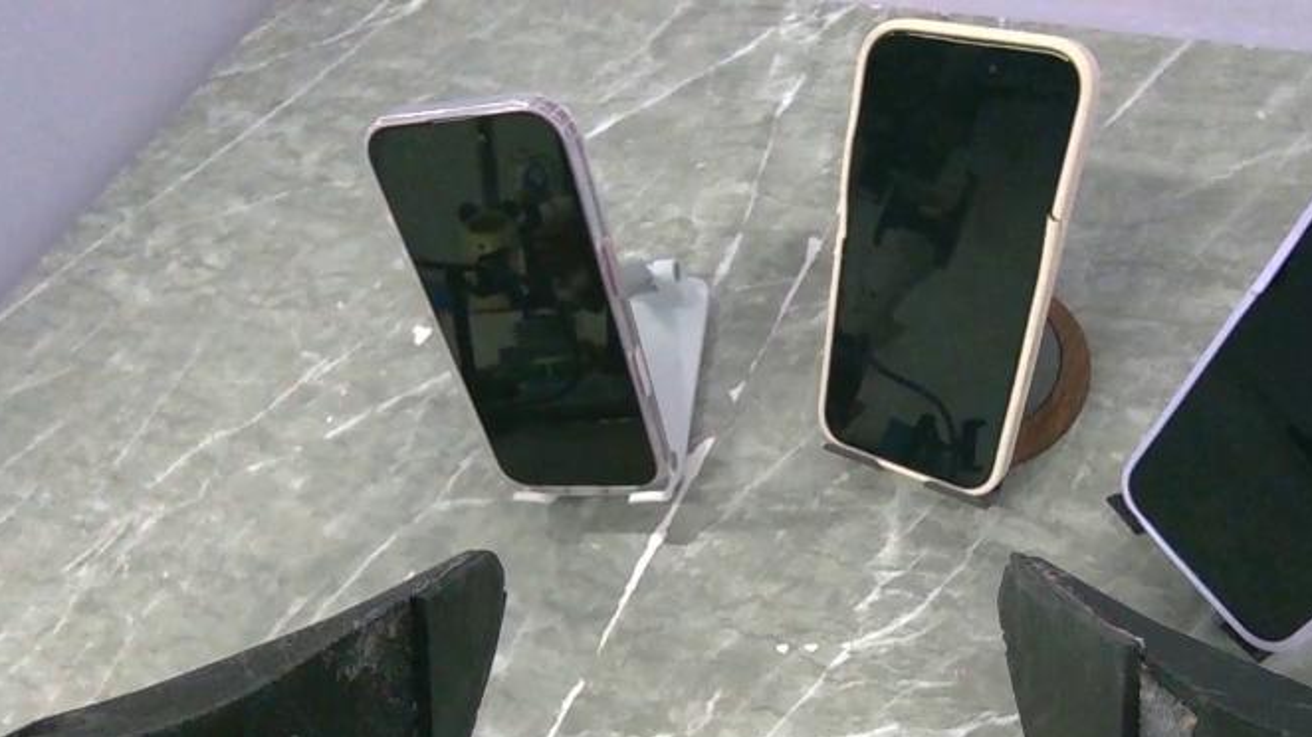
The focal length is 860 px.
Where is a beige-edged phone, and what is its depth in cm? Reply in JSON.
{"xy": [974, 94], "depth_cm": 25.5}
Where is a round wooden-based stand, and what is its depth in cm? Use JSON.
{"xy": [1061, 381], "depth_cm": 33.6}
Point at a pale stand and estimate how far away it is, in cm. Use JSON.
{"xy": [664, 292], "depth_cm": 39.3}
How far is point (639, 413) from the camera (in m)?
0.32
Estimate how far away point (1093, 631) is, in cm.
10.5
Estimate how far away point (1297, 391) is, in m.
0.23
